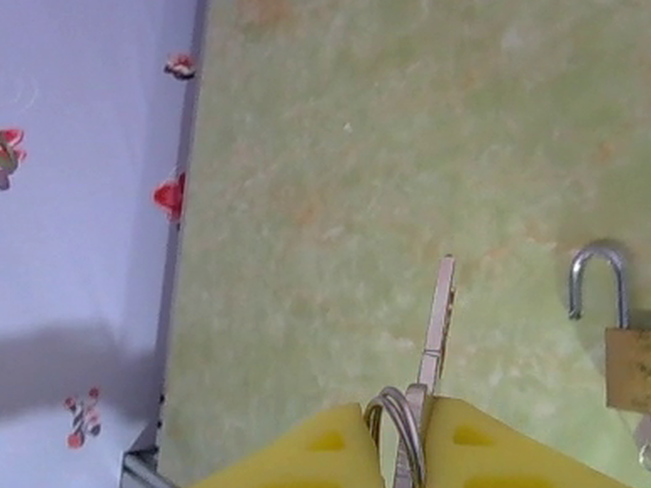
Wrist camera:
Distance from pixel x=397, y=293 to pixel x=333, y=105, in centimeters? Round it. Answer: About 18 centimeters.
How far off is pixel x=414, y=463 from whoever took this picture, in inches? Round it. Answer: 3 inches from the camera.
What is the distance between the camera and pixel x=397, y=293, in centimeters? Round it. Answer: Roughly 48 centimeters.
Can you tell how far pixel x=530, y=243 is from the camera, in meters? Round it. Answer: About 0.38 meters from the camera.
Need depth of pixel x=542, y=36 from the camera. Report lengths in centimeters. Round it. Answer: 39 centimeters.
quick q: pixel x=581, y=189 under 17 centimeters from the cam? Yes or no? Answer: No
